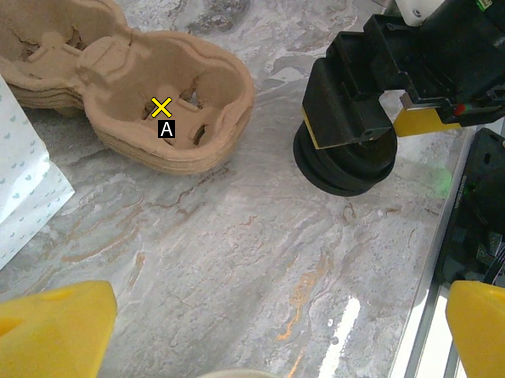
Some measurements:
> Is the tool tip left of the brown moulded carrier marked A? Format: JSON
{"estimate": false}
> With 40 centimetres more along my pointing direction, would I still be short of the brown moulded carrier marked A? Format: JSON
{"estimate": false}
